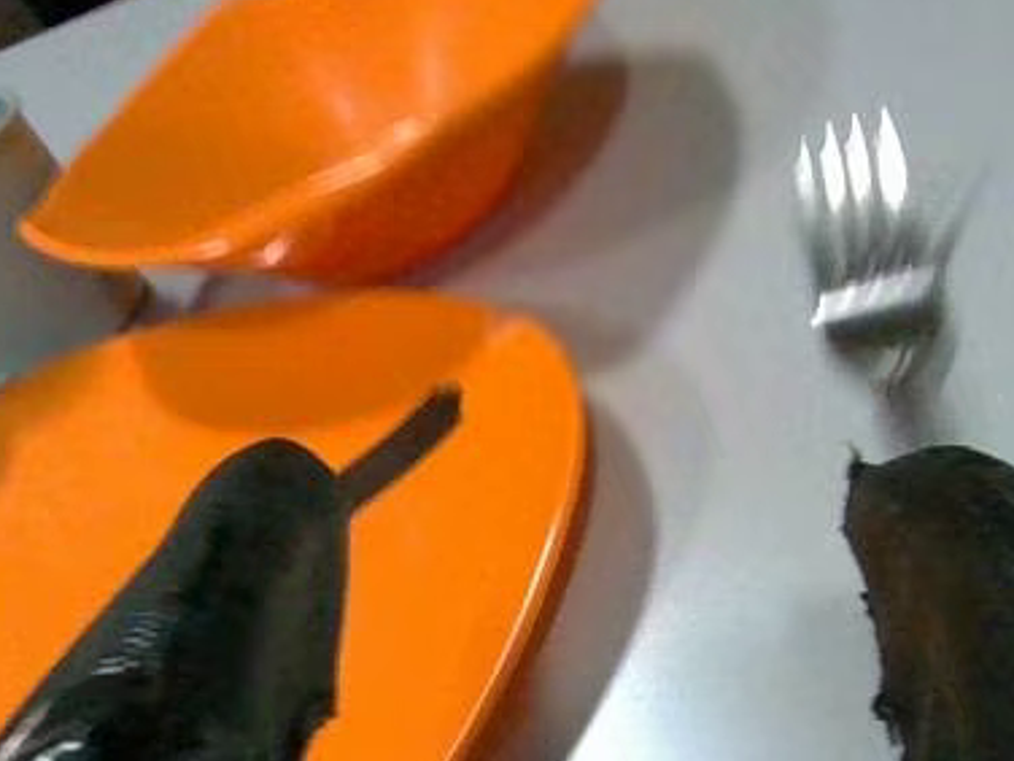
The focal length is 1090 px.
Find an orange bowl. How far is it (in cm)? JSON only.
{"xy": [346, 111], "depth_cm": 39.8}
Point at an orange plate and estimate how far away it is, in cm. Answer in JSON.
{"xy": [28, 516], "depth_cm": 31.1}
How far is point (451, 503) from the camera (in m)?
0.237
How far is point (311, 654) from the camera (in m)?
0.087
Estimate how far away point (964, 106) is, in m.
0.280
